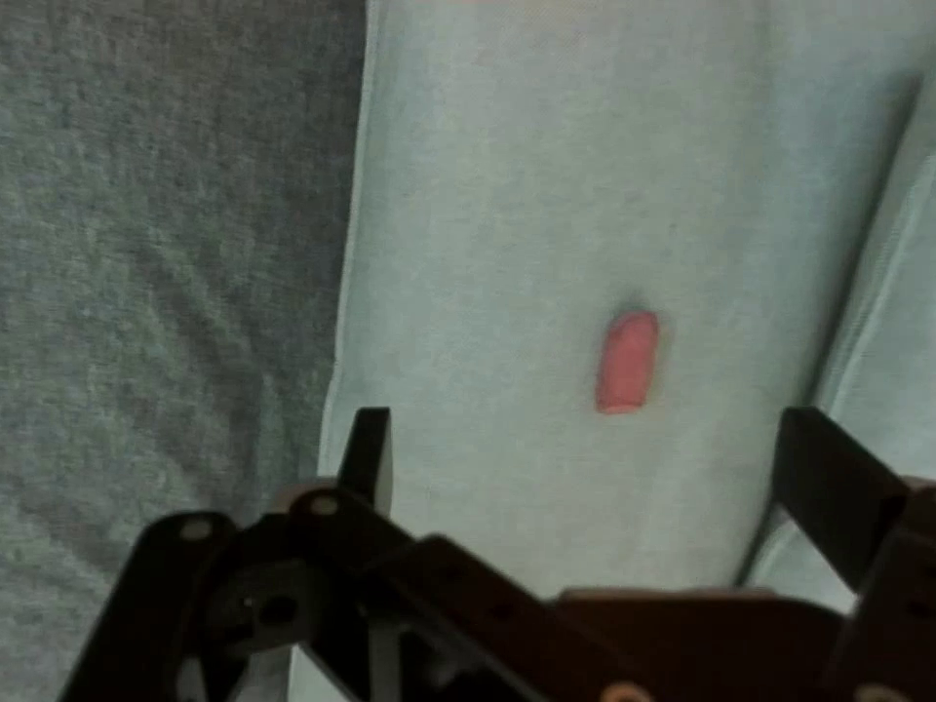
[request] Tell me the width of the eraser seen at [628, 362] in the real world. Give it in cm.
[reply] Maybe 2.9 cm.
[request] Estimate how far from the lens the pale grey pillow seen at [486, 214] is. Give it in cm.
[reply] 33.2 cm from the camera.
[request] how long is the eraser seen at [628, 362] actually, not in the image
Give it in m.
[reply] My estimate is 0.057 m.
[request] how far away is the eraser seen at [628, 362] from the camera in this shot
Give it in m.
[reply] It's about 0.358 m away.
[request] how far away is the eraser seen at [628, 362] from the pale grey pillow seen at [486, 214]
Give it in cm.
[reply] About 10.3 cm.
